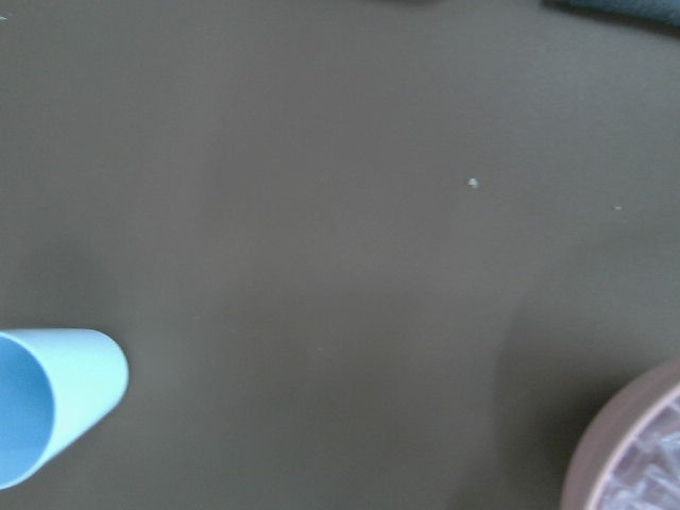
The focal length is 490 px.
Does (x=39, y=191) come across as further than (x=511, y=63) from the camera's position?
Yes

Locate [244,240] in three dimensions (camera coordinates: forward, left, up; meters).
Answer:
(0.308, 0.060, 0.008)

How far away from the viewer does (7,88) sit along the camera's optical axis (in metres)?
0.327

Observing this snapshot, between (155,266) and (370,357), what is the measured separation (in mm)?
148

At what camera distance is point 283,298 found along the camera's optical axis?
12.01 inches

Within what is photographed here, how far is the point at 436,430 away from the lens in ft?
0.964

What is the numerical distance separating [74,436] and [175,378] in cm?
6.7

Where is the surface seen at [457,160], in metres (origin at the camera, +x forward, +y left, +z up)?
(0.296, -0.070, 0.056)

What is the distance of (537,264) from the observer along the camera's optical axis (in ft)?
0.951

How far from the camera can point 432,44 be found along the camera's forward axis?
0.980 ft

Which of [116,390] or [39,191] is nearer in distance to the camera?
[116,390]

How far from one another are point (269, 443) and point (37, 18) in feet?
1.043

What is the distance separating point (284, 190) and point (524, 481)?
0.225 m

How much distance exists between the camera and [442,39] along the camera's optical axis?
298 mm

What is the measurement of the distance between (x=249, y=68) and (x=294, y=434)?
230 millimetres

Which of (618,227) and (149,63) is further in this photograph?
(149,63)

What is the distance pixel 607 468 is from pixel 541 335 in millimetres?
106

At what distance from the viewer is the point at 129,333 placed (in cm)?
31.5

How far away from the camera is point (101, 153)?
0.319m

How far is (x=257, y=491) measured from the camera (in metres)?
0.304

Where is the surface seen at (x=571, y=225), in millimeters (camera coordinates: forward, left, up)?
(288, -135, 16)
